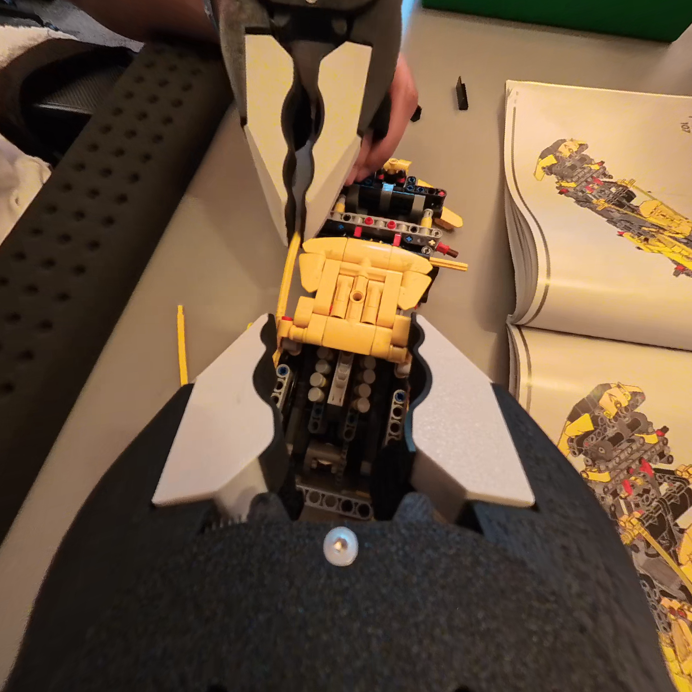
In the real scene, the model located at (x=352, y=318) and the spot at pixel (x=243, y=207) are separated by 17.1 cm, point to point.
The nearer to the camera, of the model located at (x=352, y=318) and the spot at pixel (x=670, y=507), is the model located at (x=352, y=318).
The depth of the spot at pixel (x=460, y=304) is 21.5 cm.
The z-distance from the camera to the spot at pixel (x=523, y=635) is 4.0 cm.
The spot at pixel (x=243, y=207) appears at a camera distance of 24.4 cm.
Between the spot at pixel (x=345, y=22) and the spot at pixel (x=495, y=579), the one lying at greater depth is the spot at pixel (x=345, y=22).
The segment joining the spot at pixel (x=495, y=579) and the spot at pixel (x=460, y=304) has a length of 19.3 cm.
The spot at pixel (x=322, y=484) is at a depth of 14.5 cm.
